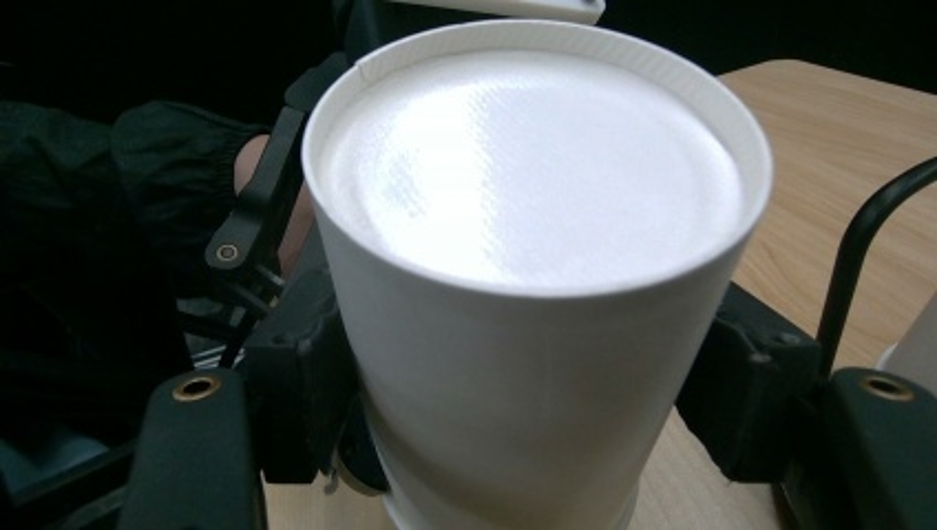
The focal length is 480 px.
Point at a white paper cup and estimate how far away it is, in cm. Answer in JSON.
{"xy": [538, 162], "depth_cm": 6.4}
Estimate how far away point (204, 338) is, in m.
1.152
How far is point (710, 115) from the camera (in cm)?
6.7
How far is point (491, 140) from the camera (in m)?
0.067
